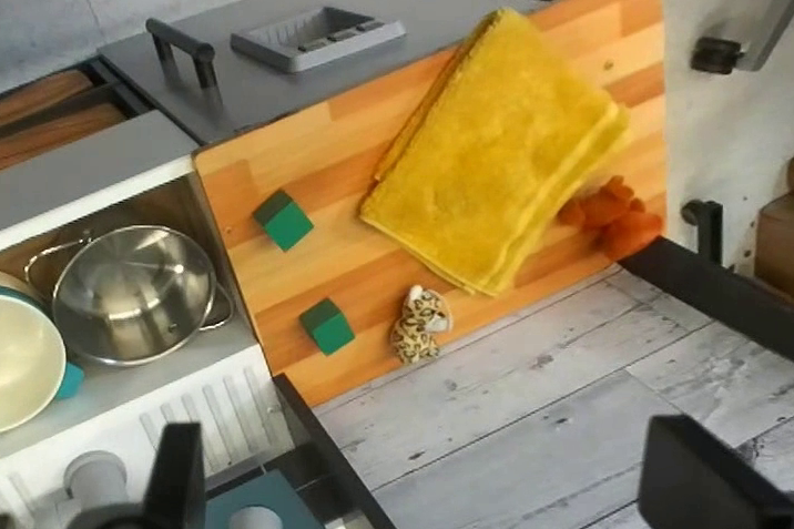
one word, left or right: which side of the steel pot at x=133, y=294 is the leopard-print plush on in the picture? right
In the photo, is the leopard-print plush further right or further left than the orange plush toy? left
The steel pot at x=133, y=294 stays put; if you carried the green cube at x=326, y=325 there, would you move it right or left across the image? left
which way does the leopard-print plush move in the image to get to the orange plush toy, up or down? up
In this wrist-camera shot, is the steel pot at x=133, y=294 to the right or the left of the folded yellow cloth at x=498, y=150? left
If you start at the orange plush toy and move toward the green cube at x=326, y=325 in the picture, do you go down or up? down
